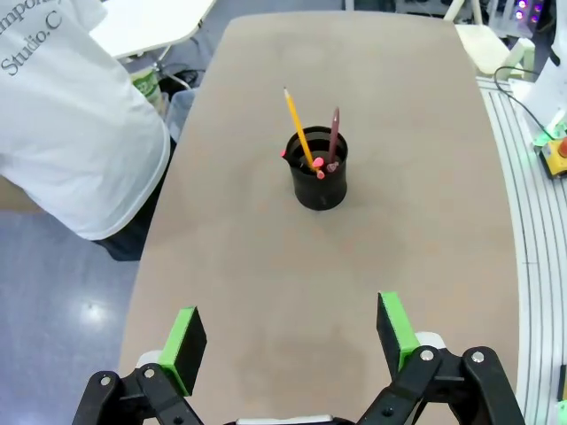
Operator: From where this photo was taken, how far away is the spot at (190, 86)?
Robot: Roughly 2001 mm from the viewpoint.
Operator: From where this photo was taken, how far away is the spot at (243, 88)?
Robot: Roughly 631 mm from the viewpoint.
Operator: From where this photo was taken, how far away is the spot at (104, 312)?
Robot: Roughly 1486 mm from the viewpoint.
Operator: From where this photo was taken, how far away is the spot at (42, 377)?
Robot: Roughly 1379 mm from the viewpoint.
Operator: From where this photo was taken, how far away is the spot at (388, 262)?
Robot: Roughly 440 mm from the viewpoint.
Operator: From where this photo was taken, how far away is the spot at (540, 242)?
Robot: Roughly 526 mm from the viewpoint.
